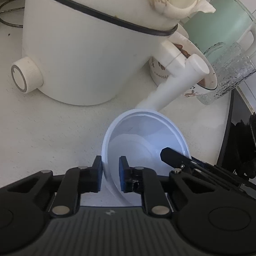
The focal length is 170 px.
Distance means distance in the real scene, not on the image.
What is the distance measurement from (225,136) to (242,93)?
394 mm

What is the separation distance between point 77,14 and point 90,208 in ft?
0.363

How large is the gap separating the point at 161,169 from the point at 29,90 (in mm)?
178

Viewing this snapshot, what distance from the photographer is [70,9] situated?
0.085 meters

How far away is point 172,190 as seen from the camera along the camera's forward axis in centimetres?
8.9

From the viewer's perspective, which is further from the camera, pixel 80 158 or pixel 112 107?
pixel 112 107

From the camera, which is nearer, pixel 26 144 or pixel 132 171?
pixel 132 171

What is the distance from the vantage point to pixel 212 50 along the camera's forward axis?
1.082ft

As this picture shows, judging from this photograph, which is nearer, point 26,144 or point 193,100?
point 26,144

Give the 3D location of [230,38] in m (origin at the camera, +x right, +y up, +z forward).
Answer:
(0.272, 0.225, 0.334)

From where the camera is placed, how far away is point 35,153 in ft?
0.511

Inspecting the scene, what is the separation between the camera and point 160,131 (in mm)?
202

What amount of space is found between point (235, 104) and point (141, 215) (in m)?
0.557

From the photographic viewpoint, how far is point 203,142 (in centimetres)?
30.5

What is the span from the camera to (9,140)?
0.145m

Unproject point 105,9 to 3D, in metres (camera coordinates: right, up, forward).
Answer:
(-0.012, 0.075, 0.087)

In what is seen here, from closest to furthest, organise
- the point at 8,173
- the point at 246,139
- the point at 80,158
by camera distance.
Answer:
the point at 8,173
the point at 80,158
the point at 246,139

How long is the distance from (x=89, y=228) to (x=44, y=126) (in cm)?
15.0

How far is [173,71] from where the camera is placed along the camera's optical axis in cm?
15.0

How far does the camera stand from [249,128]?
410mm

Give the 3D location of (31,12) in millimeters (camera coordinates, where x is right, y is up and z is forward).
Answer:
(-74, 91, 94)

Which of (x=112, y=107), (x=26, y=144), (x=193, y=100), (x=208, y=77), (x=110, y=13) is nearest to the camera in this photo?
(x=110, y=13)

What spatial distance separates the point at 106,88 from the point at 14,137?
113 mm
